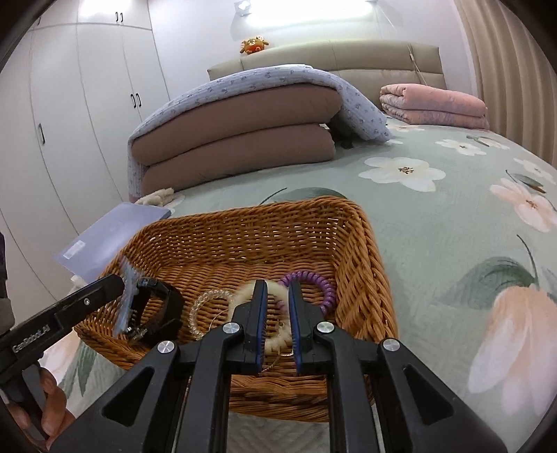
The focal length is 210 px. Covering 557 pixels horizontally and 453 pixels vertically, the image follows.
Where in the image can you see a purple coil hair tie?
(322,282)

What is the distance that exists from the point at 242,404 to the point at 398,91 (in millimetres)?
1317

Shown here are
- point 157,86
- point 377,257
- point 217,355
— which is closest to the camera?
point 217,355

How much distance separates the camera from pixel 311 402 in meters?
0.077

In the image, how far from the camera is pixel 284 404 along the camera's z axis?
79 mm

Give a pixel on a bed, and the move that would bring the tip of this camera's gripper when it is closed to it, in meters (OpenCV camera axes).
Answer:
(435,222), offset (0.214, -0.050, 0.104)

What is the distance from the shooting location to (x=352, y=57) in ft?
3.536

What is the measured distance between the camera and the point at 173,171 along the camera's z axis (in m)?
0.558

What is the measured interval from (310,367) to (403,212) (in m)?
0.276

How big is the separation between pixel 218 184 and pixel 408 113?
1002 millimetres

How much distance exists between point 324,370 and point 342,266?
124mm

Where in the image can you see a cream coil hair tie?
(277,339)

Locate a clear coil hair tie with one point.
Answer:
(204, 304)

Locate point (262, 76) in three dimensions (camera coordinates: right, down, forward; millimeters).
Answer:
(-38, -391, 436)

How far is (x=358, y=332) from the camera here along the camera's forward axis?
0.113 meters

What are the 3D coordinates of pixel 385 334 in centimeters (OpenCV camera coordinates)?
(5.3, 5.1, 8.8)

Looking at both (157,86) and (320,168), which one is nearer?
(320,168)

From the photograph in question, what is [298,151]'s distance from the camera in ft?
1.678

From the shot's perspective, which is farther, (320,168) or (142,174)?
(142,174)

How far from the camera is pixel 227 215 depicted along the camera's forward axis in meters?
0.235

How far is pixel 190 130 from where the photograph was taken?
0.501 metres

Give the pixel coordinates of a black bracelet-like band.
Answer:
[158, 306]
